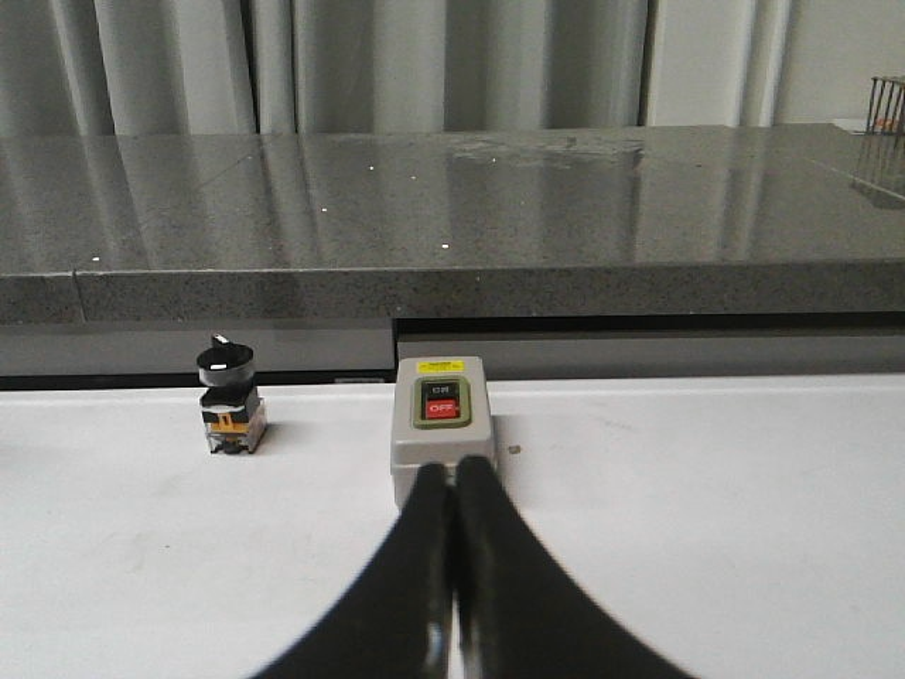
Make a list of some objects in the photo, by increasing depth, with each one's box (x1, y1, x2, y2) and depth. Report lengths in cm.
- gray box: [390, 356, 496, 508]; 39.0 cm
- metal wire rack: [865, 76, 905, 144]; 103.8 cm

